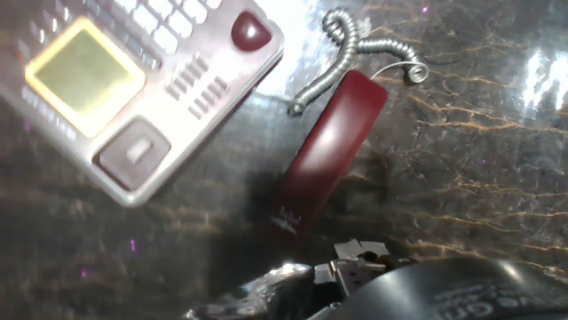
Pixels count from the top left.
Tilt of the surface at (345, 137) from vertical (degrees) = 85
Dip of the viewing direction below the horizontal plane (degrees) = 82
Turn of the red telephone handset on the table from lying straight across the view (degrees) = 59
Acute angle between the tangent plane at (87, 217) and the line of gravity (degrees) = 90
